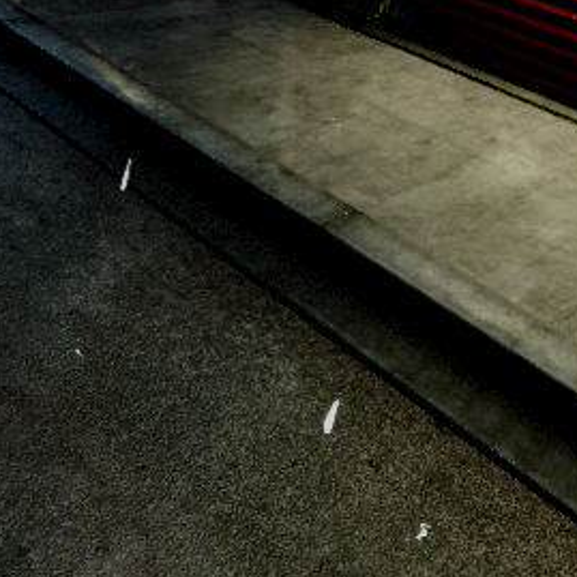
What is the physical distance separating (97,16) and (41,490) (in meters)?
5.15

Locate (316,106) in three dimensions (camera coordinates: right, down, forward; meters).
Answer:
(0.26, -1.47, 5.46)

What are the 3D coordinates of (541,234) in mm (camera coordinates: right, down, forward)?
(1611, -342, 4118)

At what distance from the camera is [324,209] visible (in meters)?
4.21

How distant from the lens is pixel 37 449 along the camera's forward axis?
10.4ft

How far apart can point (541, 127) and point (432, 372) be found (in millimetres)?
2966

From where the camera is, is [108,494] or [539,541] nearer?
[539,541]

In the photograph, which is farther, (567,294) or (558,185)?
(558,185)

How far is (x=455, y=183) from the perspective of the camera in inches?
180

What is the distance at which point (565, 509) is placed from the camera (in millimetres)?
2857

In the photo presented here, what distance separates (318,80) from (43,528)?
4227 millimetres

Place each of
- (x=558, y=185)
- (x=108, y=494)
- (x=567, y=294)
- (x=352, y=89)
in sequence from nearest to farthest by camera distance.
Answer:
1. (x=108, y=494)
2. (x=567, y=294)
3. (x=558, y=185)
4. (x=352, y=89)

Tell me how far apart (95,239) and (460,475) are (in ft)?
8.51

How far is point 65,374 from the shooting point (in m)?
3.51

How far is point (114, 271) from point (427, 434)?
2031mm

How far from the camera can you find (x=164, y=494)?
2.99 metres

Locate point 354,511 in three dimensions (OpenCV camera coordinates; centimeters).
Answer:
(30, 92, 291)

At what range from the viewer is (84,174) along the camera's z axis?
4.98 metres

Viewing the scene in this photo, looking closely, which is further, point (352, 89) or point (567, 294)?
point (352, 89)

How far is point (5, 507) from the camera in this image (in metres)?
2.95

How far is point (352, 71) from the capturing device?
6095mm

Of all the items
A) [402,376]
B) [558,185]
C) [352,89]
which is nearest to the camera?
[402,376]

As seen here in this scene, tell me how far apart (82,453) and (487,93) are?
4549 mm
